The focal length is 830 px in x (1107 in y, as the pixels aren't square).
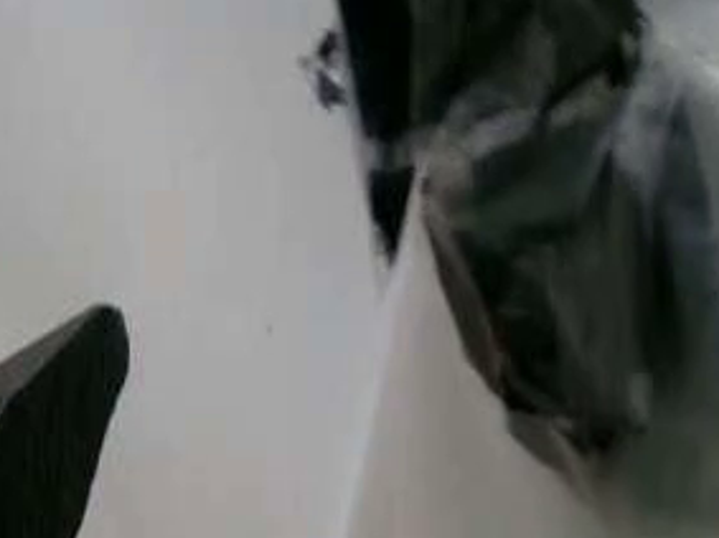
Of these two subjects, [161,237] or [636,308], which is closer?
[636,308]

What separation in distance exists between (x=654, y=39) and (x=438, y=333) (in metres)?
0.077

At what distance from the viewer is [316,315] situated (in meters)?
0.252

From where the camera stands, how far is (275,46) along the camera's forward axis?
0.744 ft

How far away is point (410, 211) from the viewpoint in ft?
0.548

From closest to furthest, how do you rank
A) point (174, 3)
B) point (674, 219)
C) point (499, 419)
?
1. point (674, 219)
2. point (499, 419)
3. point (174, 3)

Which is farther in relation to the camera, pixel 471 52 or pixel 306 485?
pixel 306 485

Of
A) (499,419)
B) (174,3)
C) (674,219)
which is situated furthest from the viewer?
(174,3)

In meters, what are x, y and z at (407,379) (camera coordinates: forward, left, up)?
(0.217, -0.013, -0.022)

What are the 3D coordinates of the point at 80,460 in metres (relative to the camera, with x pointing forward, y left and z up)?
(0.108, 0.037, -0.019)

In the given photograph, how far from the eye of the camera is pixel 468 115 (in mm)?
153

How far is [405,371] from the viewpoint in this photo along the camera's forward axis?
219 millimetres

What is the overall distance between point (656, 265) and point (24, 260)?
1.014 ft

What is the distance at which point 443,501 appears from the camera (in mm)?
209

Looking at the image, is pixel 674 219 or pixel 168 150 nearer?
pixel 674 219

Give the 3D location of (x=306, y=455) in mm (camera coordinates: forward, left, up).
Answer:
(279, 18, -48)

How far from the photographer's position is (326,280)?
0.244 metres

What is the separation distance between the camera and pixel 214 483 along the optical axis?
32.8 cm

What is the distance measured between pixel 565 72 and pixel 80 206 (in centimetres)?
23.4

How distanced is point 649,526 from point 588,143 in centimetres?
6.2

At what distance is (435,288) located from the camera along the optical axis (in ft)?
0.644

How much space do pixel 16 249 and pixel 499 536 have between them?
26.9 centimetres

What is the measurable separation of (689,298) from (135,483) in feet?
0.962
